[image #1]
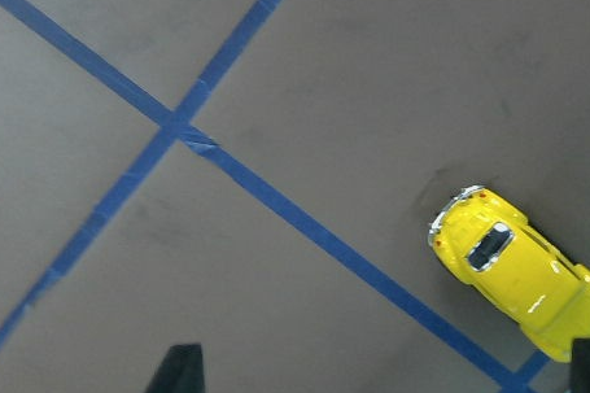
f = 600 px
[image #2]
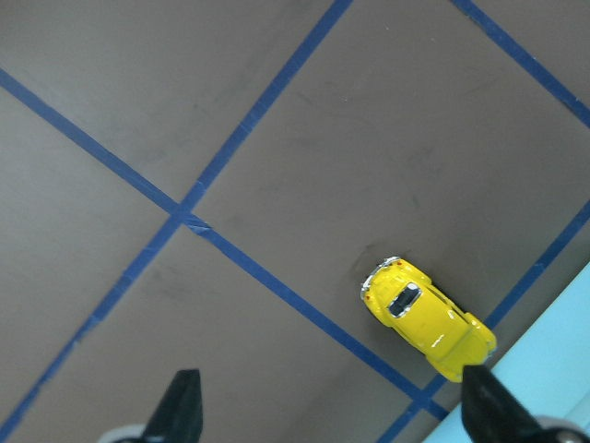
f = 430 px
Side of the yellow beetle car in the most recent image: right.
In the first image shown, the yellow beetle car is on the right.
